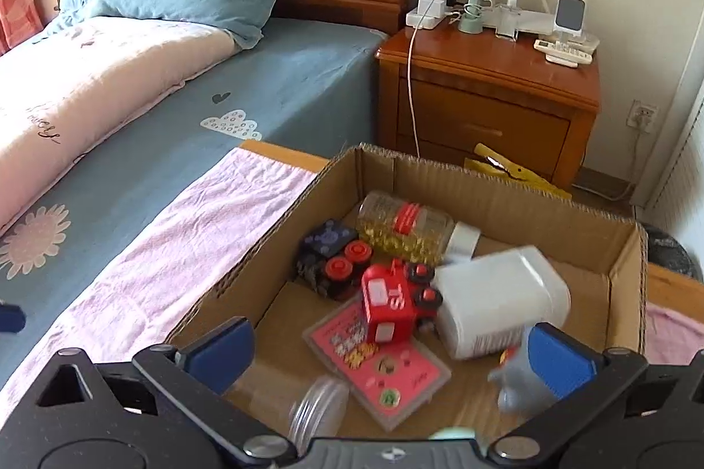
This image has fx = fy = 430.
With columns numbered from the left edge, is the column shift that would bring the pink cloth at (x=138, y=298) to the centre positive or negative? positive
Sorting detections by x ascending, would the pink cloth at (x=138, y=298) come after or before an object sitting exactly at the image centre? before
